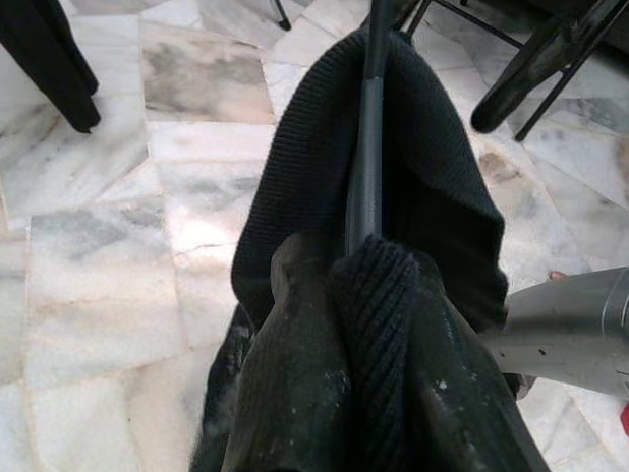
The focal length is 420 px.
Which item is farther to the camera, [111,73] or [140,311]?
[111,73]

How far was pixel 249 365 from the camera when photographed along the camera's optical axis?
0.060 meters

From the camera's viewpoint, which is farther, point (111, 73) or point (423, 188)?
point (111, 73)

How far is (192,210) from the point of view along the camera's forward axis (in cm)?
89.0

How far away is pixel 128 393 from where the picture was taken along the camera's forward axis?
71.6cm

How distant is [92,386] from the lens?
71.3 cm

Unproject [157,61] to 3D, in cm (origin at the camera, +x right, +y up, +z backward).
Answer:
(-41.0, 45.6, -107.3)

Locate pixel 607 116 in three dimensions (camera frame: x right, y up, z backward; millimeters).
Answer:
(848, 347, -1172)

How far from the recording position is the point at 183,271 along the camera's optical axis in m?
0.826

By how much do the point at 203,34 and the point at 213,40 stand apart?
1.42 inches

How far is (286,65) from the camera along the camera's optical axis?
3.682ft

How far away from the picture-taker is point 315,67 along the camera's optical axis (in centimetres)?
10.3

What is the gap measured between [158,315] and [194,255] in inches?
5.42

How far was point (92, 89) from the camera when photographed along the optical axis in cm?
94.3

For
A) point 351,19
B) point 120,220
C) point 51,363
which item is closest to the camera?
point 51,363

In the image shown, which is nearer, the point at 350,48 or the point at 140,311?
the point at 350,48

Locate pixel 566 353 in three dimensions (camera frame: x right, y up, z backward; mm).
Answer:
(194, -91, -312)

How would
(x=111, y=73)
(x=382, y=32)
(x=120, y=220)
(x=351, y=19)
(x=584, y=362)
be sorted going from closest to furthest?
(x=382, y=32), (x=584, y=362), (x=120, y=220), (x=111, y=73), (x=351, y=19)

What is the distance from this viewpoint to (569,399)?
2.671ft

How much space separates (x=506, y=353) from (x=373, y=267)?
1.181ft

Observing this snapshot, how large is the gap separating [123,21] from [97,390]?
0.962 m

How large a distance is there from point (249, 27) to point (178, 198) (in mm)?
595

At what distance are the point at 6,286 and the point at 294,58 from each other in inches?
34.12
